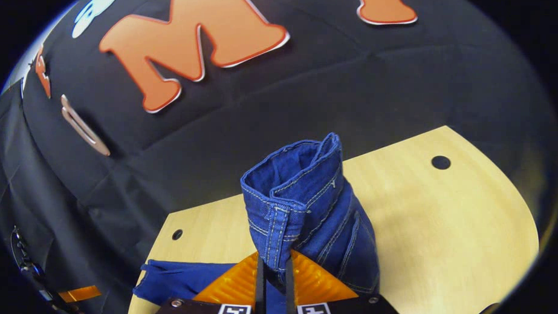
How far is the point at (257,32) from me, looking through this camera?
11.2 inches.
What's the depth of the point at (367,158) in this frame?
21.0 inches.
The point at (321,37) closer than 8 inches to the lens? (Y/N)
N.
From this vantage point, how far off is the point at (161,153)?
18.8 inches.
What depth would a depth sensor at the camera report for the point at (301,76)?
14.1 inches.
Which one is farther, camera-wise: the point at (224,129) or the point at (325,203)?
The point at (224,129).
How much is the distance from the point at (224,129) to the point at (321,37)?
12.4 inches.
